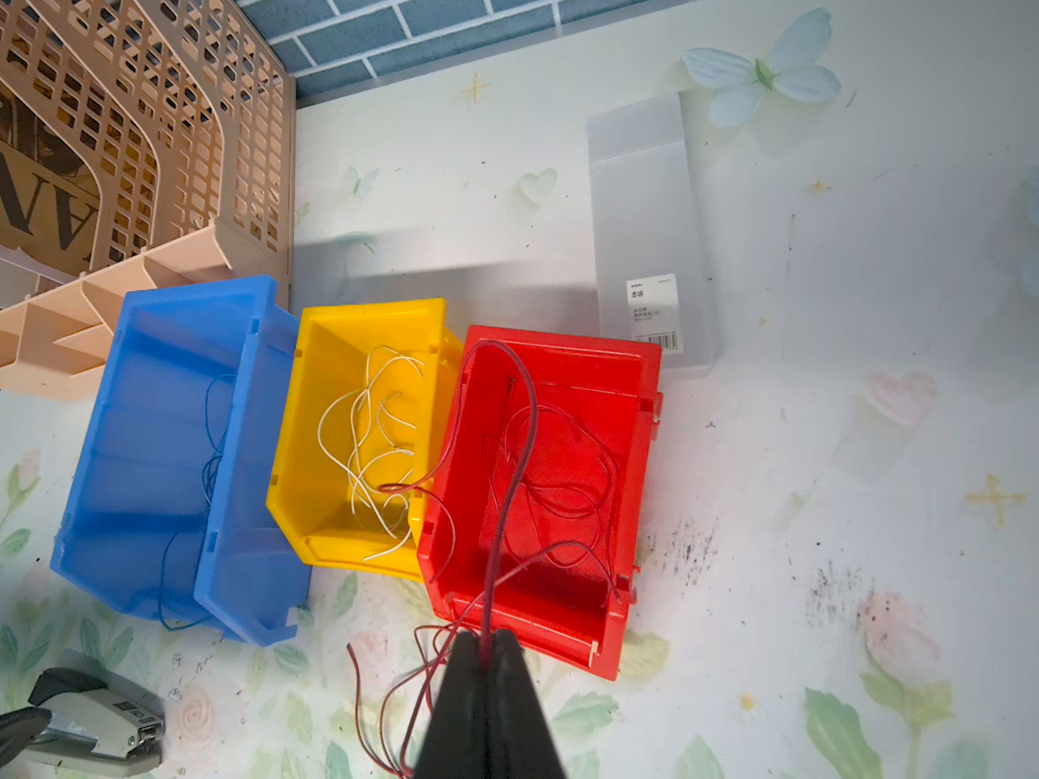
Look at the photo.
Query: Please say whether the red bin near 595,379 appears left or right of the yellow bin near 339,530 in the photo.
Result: Right
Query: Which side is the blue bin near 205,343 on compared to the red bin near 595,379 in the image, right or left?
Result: Left
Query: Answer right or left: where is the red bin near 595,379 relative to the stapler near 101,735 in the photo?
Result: Right
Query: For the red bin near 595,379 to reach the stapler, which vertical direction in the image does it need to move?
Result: Down
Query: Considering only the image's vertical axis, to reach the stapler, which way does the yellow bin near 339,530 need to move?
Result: Down
